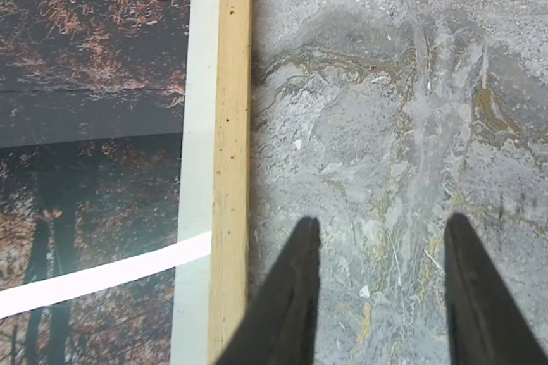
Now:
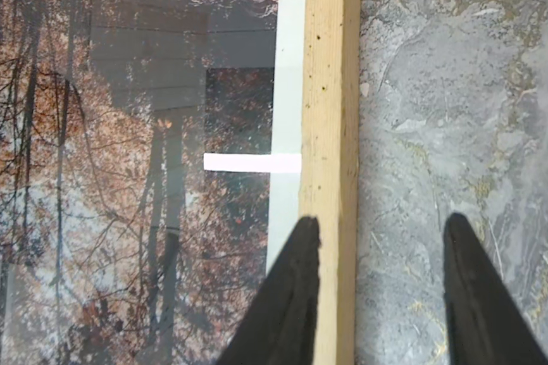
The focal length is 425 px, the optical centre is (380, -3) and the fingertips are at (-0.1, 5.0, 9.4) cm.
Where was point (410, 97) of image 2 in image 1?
[331, 146]
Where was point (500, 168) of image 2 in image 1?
[393, 190]
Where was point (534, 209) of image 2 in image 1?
[416, 216]
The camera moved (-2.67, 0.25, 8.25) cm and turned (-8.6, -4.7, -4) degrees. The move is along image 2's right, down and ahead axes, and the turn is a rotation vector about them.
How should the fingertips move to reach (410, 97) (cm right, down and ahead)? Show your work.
In image 1: (331, 146)
Lens distortion: small
Without the rotation = (331, 146) rotated by (8.6, 4.7, 4) degrees = (360, 74)
Parallax in x = 360 - 410 = -50 px
Pixels from centre = 360 - 380 = -20 px
Depth = (focal length × move right - pixels from centre × move ahead) / parallax = (425 × (-2.67) - (-20) × 8.25) / (-50) = (-1134.75 - (-165)) / (-50) = -969.75 / (-50) = 19.4 cm
Right of the camera ≈ 1.4 cm
Down from the camera ≈ 4.3 cm
Offset = (right, down, depth) - fingertips = (1.4, 4.3, 19.4) - (-0.1, 5.0, 9.4) = (1.5, -0.7, 10.0) cm
Would closing now pinch that exact spot? no
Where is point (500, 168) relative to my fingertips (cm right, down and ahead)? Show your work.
In image 1: (393, 190)
Lens distortion: small
Without the rotation = (393, 190) rotated by (8.6, 4.7, 4) degrees = (416, 120)
Parallax in x = 416 - 500 = -84 px
Pixels from centre = 416 - 380 = 36 px
Depth = (focal length × move right - pixels from centre × move ahead) / parallax = (425 × (-2.67) - 36 × 8.25) / (-84) = (-1134.75 - 297) / (-84) = -1431.75 / (-84) = 17.0 cm
Right of the camera ≈ 4.8 cm
Down from the camera ≈ 6.4 cm
Offset = (right, down, depth) - fingertips = (4.8, 6.4, 17.0) - (-0.1, 5.0, 9.4) = (4.9, 1.4, 7.6) cm
Would closing now pinch that exact spot? no
